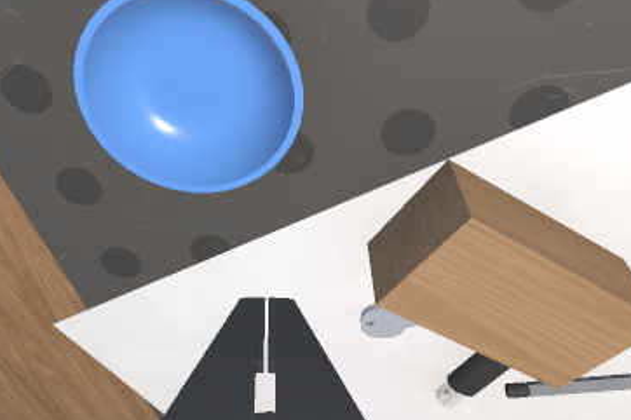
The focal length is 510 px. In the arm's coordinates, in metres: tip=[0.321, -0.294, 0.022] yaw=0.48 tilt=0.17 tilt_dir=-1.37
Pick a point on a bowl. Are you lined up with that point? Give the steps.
Bowl: pixel (189, 86)
Where the gripper would land: (278, 170)
Gap right in the picture ≈ -0.035 m
Gap up in the picture ≈ 0.039 m
Picture right, in the arm's axes = (cos(yaw), sin(yaw)) = (cos(0.48), sin(0.48)) = (0.887, 0.462)
Picture up, in the arm's axes = (-sin(yaw), cos(yaw)) = (-0.462, 0.887)
Move = gap right × picture right + gap up × picture up = -0.035 × (0.887, 0.462) + 0.039 × (-0.462, 0.887) = (-0.049, 0.018) m
Goal = tip + move = (0.321, -0.294) + (-0.049, 0.018) = (0.272, -0.276) m
Length of the move = √((-0.049)² + 0.018²) = 0.052 m
Lined up (within 0.02 m)? 0.052 ≥ 0.02, so no
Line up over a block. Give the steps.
Block: pixel (508, 279)
Where the gripper would land: (278, 170)
Gap right in the picture ≈ 0.090 m
Gap up in the picture ≈ -0.019 m
Picture right, in the arm's axes = (cos(yaw), sin(yaw)) = (cos(0.48), sin(0.48)) = (0.887, 0.462)
Picture up, in the arm's axes = (-sin(yaw), cos(yaw)) = (-0.462, 0.887)
Move = gap right × picture right + gap up × picture up = 0.090 × (0.887, 0.462) + (-0.019) × (-0.462, 0.887) = (0.089, 0.025) m
Goal = tip + move = (0.321, -0.294) + (0.089, 0.025) = (0.410, -0.269) m
Length of the move = √(0.089² + 0.025²) = 0.092 m
Lined up before moving (within 0.02 m)? 0.092 ≥ 0.02, so no
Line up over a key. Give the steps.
Key: pixel (382, 323)
Where the gripper would land: (278, 170)
Gap right in the picture ≈ 0.058 m
Gap up in the picture ≈ -0.091 m
Picture right, in the arm's axes = (cos(yaw), sin(yaw)) = (cos(0.48), sin(0.48)) = (0.887, 0.462)
Picture up, in the arm's axes = (-sin(yaw), cos(yaw)) = (-0.462, 0.887)
Move = gap right × picture right + gap up × picture up = 0.058 × (0.887, 0.462) + (-0.091) × (-0.462, 0.887) = (0.093, -0.054) m
Goal = tip + move = (0.321, -0.294) + (0.093, -0.054) = (0.414, -0.348) m
Length of the move = √(0.093² + (-0.054)²) = 0.108 m
Lined up before moving (within 0.02 m)? 0.108 ≥ 0.02, so no
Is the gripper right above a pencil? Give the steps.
Pencil: pixel (610, 382)
Where the gripper would land: (278, 170)
Gap right in the picture ≈ 0.187 m
Gap up in the picture ≈ -0.126 m
Picture right, in the arm's axes = (cos(yaw), sin(yaw)) = (cos(0.48), sin(0.48)) = (0.887, 0.462)
Picture up, in the arm's axes = (-sin(yaw), cos(yaw)) = (-0.462, 0.887)
Move = gap right × picture right + gap up × picture up = 0.187 × (0.887, 0.462) + (-0.126) × (-0.462, 0.887) = (0.224, -0.025) m
Goal = tip + move = (0.321, -0.294) + (0.224, -0.025) = (0.545, -0.319) m
Length of the move = √(0.224² + (-0.025)²) = 0.225 m
Lined up (within 0.02 m)? 0.225 ≥ 0.02, so no
